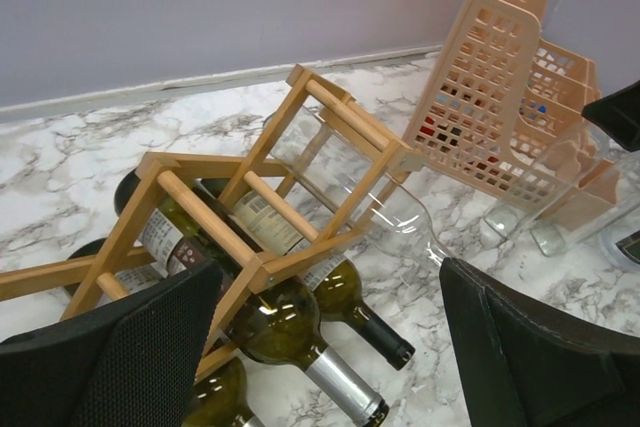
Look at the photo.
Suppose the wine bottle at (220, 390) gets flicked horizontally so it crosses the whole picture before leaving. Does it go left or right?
Right.
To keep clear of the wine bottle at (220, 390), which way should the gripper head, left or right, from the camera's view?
Right.
